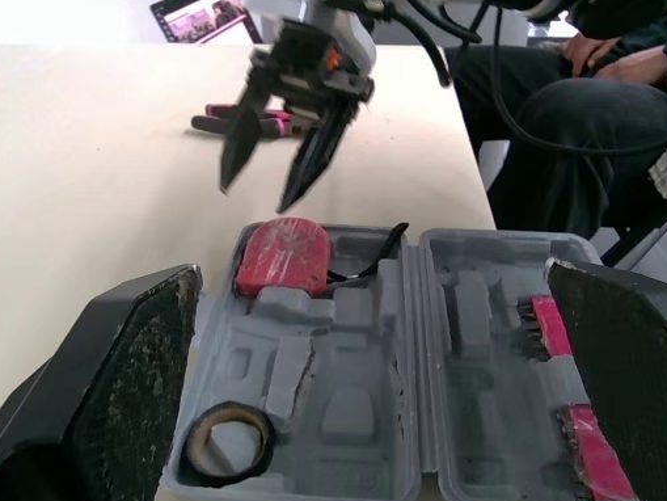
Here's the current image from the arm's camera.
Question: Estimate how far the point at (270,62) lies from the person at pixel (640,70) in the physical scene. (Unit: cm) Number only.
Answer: 85.2

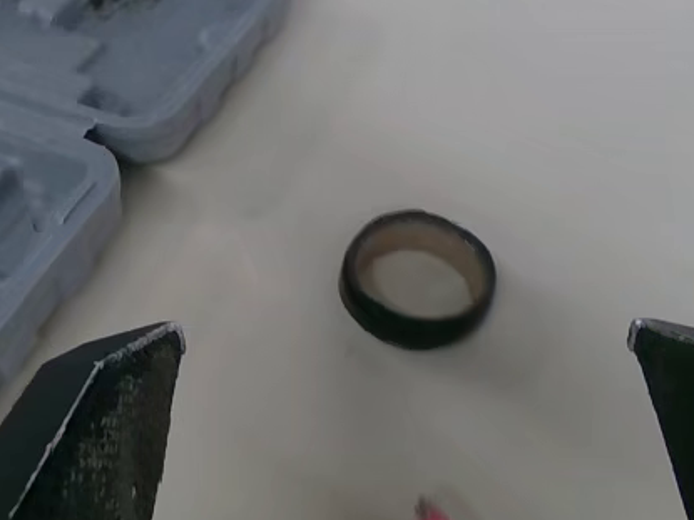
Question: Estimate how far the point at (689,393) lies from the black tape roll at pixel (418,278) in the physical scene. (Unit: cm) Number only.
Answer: 11.5

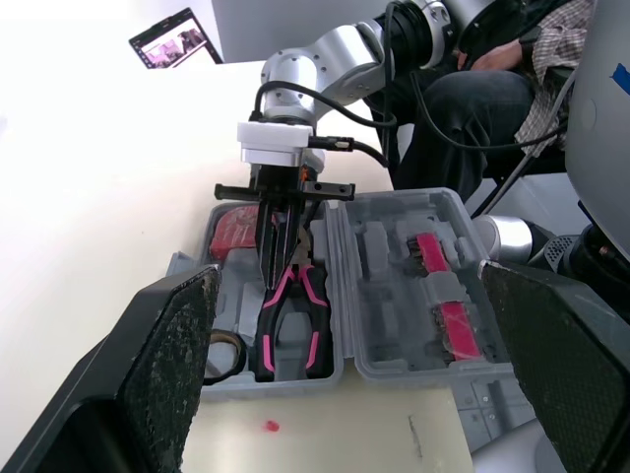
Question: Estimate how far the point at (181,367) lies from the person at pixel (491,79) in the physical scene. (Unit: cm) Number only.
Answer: 89.7

